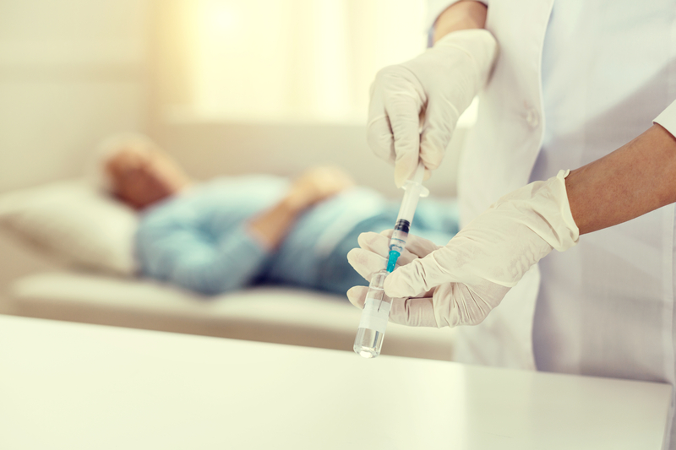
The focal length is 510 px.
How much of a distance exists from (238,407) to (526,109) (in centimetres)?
47

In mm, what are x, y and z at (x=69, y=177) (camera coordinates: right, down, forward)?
(-1341, -237, 2525)

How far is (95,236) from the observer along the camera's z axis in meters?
1.63

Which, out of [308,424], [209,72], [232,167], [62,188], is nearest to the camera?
[308,424]

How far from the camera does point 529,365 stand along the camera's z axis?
65 centimetres

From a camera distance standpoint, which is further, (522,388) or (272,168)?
(272,168)

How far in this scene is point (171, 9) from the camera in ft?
8.48

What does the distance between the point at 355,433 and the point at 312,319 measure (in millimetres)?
961

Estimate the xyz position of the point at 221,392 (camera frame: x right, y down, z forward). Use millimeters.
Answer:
(-111, 160, 482)

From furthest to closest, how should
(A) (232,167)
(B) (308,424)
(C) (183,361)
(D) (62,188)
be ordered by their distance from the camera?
(A) (232,167), (D) (62,188), (C) (183,361), (B) (308,424)

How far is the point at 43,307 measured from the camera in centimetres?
156

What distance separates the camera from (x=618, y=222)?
17.4 inches

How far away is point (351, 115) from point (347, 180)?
0.74 meters

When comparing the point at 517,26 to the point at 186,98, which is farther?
the point at 186,98

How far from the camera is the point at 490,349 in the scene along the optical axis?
2.39 ft

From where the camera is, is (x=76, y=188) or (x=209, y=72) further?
(x=209, y=72)

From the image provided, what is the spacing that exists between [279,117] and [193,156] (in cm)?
43

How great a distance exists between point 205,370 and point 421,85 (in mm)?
401

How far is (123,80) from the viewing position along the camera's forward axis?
260 centimetres

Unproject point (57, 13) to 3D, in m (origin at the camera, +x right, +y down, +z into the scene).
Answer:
(-1.29, -0.97, 2.32)

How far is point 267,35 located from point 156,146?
0.82m

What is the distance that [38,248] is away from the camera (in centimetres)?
168

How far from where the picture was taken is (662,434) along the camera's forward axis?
427 mm
